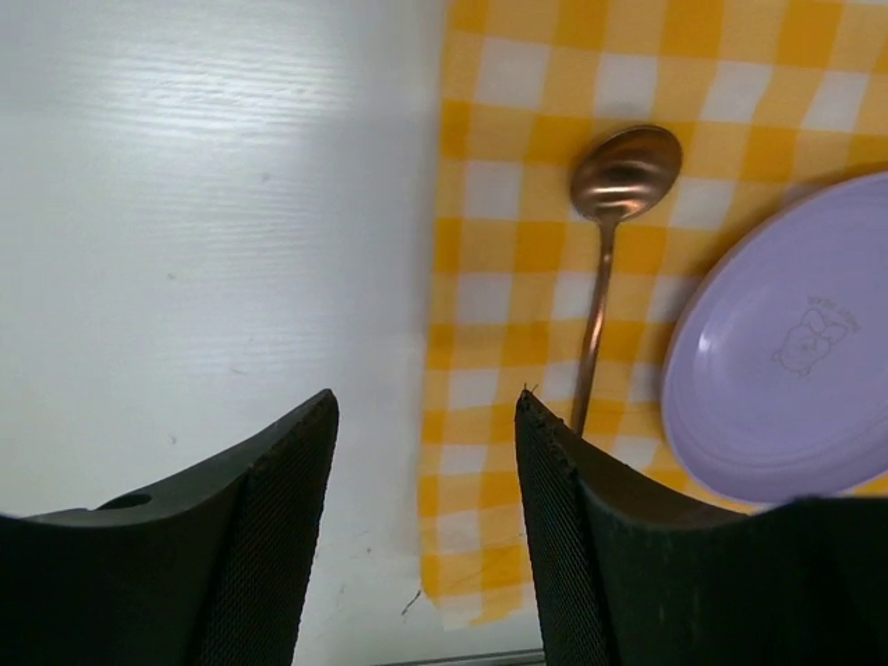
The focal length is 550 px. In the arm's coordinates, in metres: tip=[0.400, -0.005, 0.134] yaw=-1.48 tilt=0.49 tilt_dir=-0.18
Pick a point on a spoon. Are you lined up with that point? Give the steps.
Spoon: at (630, 169)
Where the gripper would land: (397, 271)
Gap right in the image ~ 0.100 m
Gap up in the image ~ 0.048 m
Image right, in the arm's axes = (cos(yaw), sin(yaw)) = (cos(-1.48), sin(-1.48)) = (0.091, -0.996)
Image up, in the arm's axes = (-sin(yaw), cos(yaw)) = (0.996, 0.091)
Move = gap right * image right + gap up * image up = 0.100 * (0.091, -0.996) + 0.048 * (0.996, 0.091) = (0.057, -0.095) m
New position = tip + move = (0.400, -0.005) + (0.057, -0.095) = (0.457, -0.100) m
Distance to move = sqrt(0.057**2 + (-0.095)**2) = 0.111 m
Lined up (within 0.02 m)? 0.111 >= 0.02, so no
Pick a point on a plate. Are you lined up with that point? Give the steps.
Plate: at (774, 394)
Where the gripper would land: (397, 271)
Gap right in the image ~ 0.217 m
Gap up in the image ~ -0.082 m
Image right, in the arm's axes = (cos(yaw), sin(yaw)) = (cos(-1.48), sin(-1.48)) = (0.091, -0.996)
Image up, in the arm's axes = (-sin(yaw), cos(yaw)) = (0.996, 0.091)
Move = gap right * image right + gap up * image up = 0.217 * (0.091, -0.996) + (-0.082) * (0.996, 0.091) = (-0.062, -0.224) m
New position = tip + move = (0.400, -0.005) + (-0.062, -0.224) = (0.338, -0.229) m
Distance to move = sqrt((-0.062)**2 + (-0.224)**2) = 0.232 m
Lined up (within 0.02 m)? 0.232 >= 0.02, so no
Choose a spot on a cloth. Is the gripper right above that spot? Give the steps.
Cloth: at (769, 89)
Where the gripper would land: (397, 271)
Gap right in the image ~ 0.166 m
Gap up in the image ~ 0.080 m
Image right, in the arm's axes = (cos(yaw), sin(yaw)) = (cos(-1.48), sin(-1.48)) = (0.091, -0.996)
Image up, in the arm's axes = (-sin(yaw), cos(yaw)) = (0.996, 0.091)
Move = gap right * image right + gap up * image up = 0.166 * (0.091, -0.996) + 0.080 * (0.996, 0.091) = (0.095, -0.158) m
New position = tip + move = (0.400, -0.005) + (0.095, -0.158) = (0.495, -0.163) m
Distance to move = sqrt(0.095**2 + (-0.158)**2) = 0.184 m
Lined up (within 0.02 m)? 0.184 >= 0.02, so no
